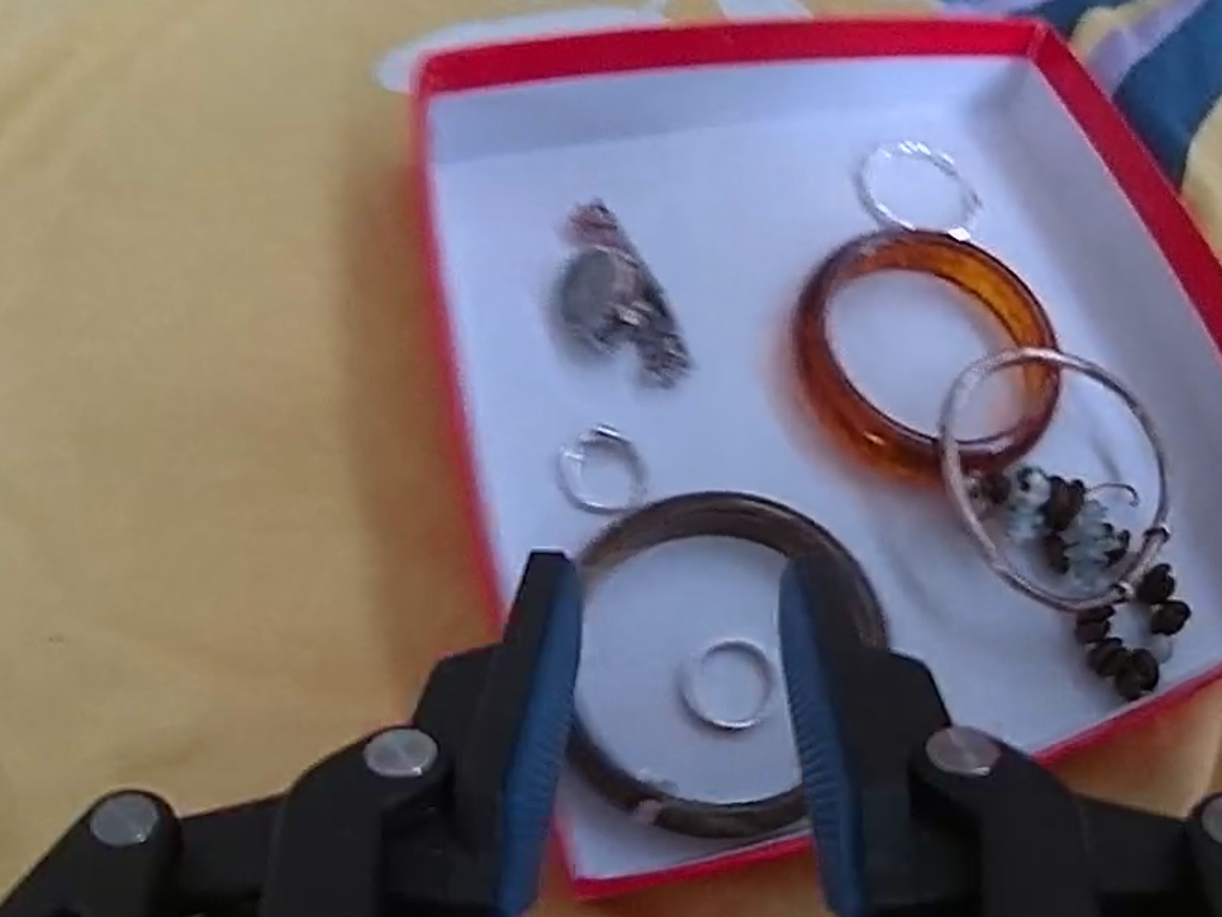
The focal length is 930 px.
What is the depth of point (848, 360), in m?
0.24
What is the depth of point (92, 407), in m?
0.20
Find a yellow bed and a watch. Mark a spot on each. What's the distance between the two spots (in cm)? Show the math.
Yellow bed: pixel (18, 228), depth ~ 22.7 cm
Watch: pixel (613, 295), depth ~ 23.5 cm
Gap in the image plane ~ 18.5 cm
Depth gap = 23.5 - 22.7 = 0.8 cm
Straight-line distance = sqrt(gap in the image plane**2 + depth gap**2) = sqrt(18.5**2 + 0.8**2) = 18.5 cm
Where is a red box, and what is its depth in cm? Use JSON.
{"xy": [1159, 207], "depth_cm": 24.7}
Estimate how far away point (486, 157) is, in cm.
26.0
